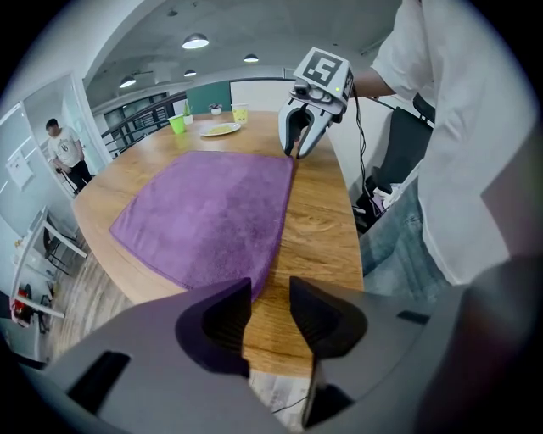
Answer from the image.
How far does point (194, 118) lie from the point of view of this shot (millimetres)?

653 millimetres

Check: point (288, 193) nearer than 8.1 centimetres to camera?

No

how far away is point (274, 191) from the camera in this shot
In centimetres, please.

20.3 centimetres

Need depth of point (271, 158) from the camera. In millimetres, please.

271 millimetres

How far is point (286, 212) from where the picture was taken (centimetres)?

17.7 centimetres

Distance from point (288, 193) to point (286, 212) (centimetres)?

3.9 centimetres

